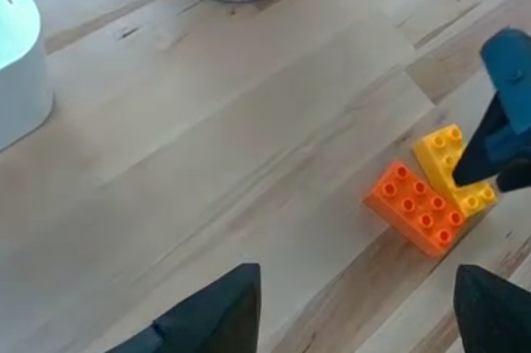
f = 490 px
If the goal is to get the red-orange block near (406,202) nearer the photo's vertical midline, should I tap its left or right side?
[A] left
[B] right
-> B
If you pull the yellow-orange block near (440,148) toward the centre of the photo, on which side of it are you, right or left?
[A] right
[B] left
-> B
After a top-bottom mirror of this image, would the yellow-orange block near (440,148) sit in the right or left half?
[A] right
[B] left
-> A
